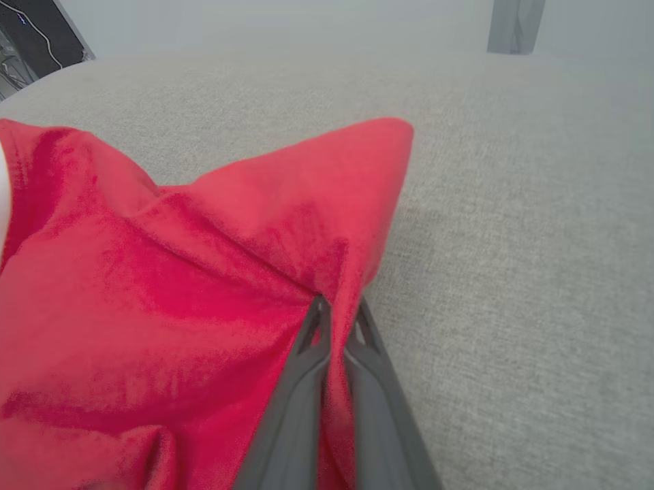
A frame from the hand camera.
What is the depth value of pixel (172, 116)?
I'd say 28.4 centimeters.
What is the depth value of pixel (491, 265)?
I'd say 13.9 centimeters.
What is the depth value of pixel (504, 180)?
I'd say 16.9 centimeters.
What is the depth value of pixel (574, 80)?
I'd say 22.8 centimeters.
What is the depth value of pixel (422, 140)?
I'd say 20.0 centimeters.
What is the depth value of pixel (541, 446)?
I'd say 9.7 centimeters.
